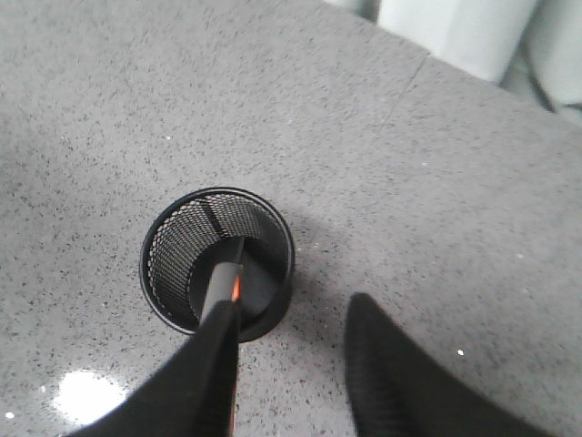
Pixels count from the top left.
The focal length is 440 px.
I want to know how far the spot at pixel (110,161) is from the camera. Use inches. 15.0 in
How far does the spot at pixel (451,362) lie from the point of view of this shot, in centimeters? 32.4 cm
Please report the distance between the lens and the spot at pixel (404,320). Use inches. 13.2 in
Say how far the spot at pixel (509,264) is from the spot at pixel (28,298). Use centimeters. 36.9 cm
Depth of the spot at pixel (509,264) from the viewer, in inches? 13.7 in
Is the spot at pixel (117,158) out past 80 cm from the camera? No
